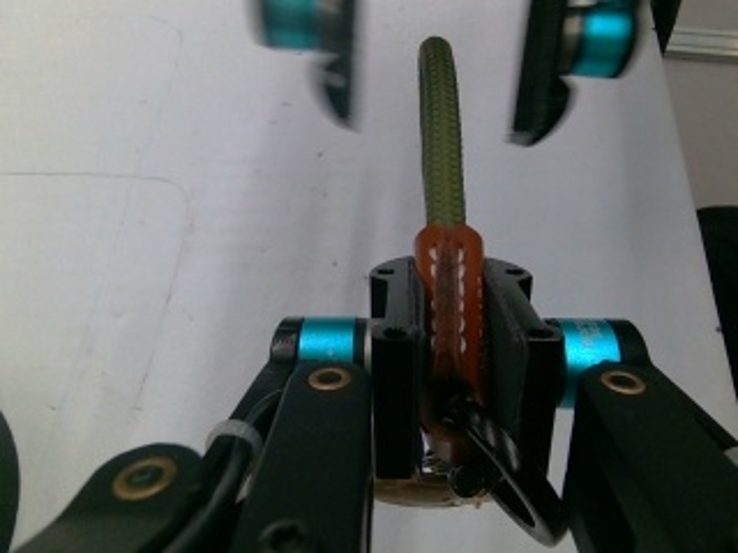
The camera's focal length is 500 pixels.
quick q: the surface at (324, 289) under 0.1m from the cam?
Answer: No.
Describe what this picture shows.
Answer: A black gripper with bright blue fittings holds a green braided cord with a brown stitched sleeve over a whitish surface, with blurry black and blue parts at the top.
Check which of the olive-green ribbed shaft seen at (439, 139) and the surface at (206, 102) is farther from the camera.
Answer: The surface at (206, 102).
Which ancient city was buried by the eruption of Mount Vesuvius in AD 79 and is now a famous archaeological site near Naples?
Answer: Pompeii
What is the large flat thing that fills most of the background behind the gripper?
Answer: It is a plain whitish surface with a few faint lines and marks on it.
Give me the depth of the orange grip seen at (446, 261). Answer in m.
Answer: 0.095m.
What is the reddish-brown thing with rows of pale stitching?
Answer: A stitched leather-like sleeve
what is distance of the surface at (404, 176) to the camera
Answer in m.
Answer: 0.272m.
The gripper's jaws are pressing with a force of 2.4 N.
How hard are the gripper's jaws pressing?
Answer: The jaws are pressing with a force of 2.4 N.
